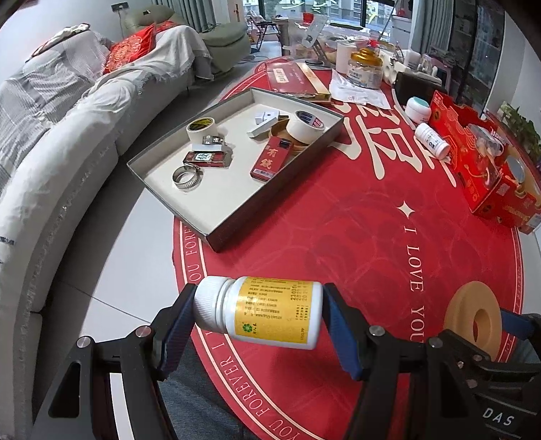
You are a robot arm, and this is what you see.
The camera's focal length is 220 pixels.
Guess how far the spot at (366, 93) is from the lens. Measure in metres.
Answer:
About 0.450 metres from the camera.
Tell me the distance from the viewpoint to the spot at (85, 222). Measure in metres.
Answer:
0.790 metres, roughly.
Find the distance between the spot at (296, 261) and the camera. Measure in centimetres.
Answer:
I'd estimate 21.9 centimetres.
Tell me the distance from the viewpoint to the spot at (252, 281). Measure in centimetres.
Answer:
It's about 10.2 centimetres away.
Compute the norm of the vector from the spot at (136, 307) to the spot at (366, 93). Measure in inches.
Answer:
Approximately 36.8 inches.
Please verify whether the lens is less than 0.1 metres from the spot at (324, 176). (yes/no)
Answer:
No.
